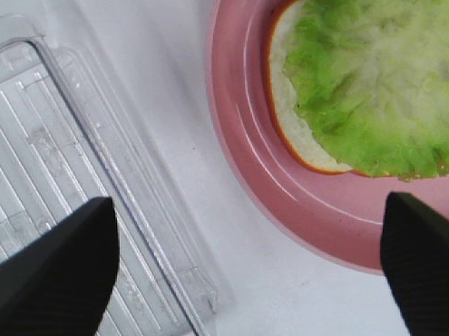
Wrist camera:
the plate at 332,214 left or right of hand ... Right
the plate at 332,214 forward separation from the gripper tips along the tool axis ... 108 millimeters
